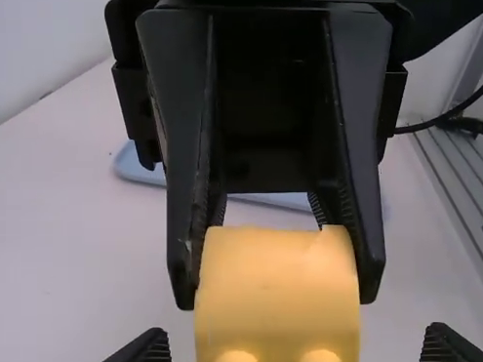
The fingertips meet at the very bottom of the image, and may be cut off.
How far does the yellow block at 279,324 sit from the gripper fingertips? Round it.

3 cm

